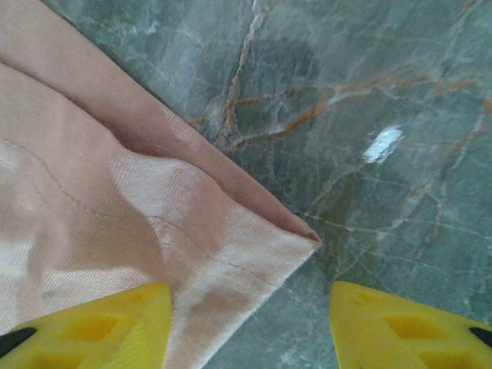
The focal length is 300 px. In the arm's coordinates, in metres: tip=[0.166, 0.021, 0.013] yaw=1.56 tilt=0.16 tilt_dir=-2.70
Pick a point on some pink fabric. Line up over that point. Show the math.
Pink fabric: at (120, 200)
Where the gripper would land: (250, 294)
Offset right in the image ~ -0.038 m
Offset up in the image ~ 0.031 m
Image right, in the arm's axes = (cos(yaw), sin(yaw)) = (cos(1.56), sin(1.56)) = (0.011, 1.000)
Image up, in the arm's axes = (-sin(yaw), cos(yaw)) = (-1.000, 0.011)
Move = offset right * image right + offset up * image up = -0.038 * (0.011, 1.000) + 0.031 * (-1.000, 0.011) = (-0.031, -0.038) m
New position = tip + move = (0.166, 0.021) + (-0.031, -0.038) = (0.135, -0.017) m
Distance to move = sqrt((-0.031)**2 + (-0.038)**2) = 0.049 m
Lined up already (within 0.02 m)? 0.049 >= 0.02, so no
